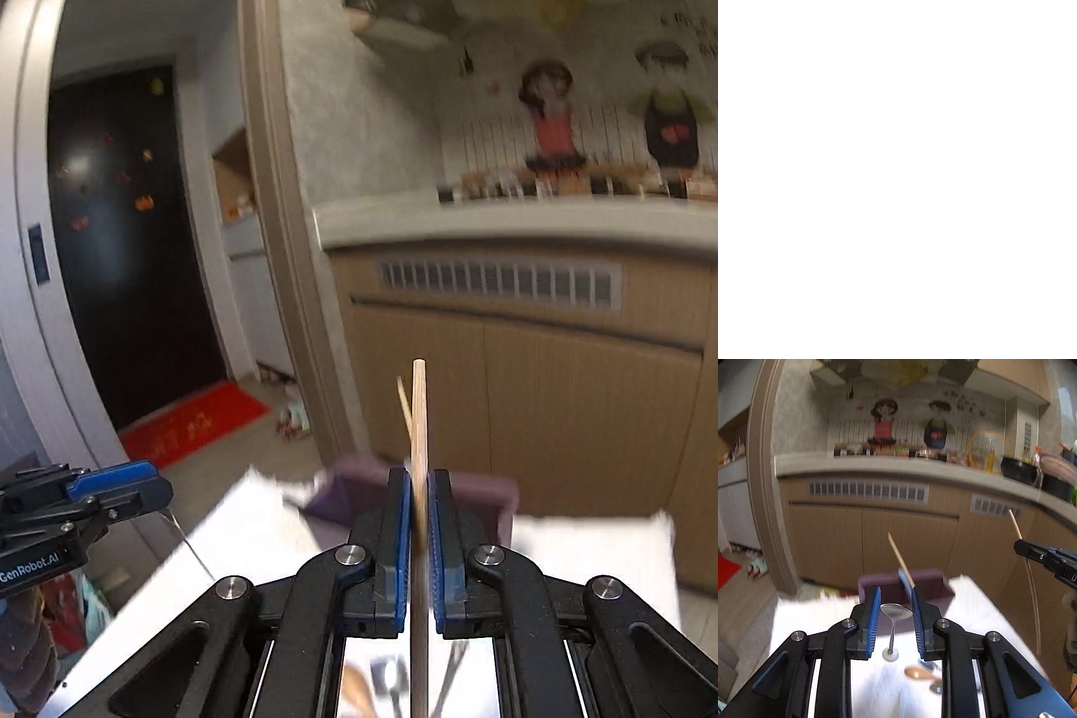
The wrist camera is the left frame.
How much further away from here is point (278, 442) than point (168, 584) in m? Answer: 1.28 m
Next: point (349, 349) or point (231, 355), which is closer to the camera? Answer: Point (349, 349)
Please tell me whether point (231, 152) or point (401, 455) is farther from the camera. Answer: Point (231, 152)
How far off is point (349, 349) from point (308, 322) in m? Answer: 0.17 m
Report the depth value at point (308, 322). Answer in m. Answer: 1.11 m
Give an estimate of the distance between point (278, 442) and point (168, 584). Answer in m. Answer: 1.29 m
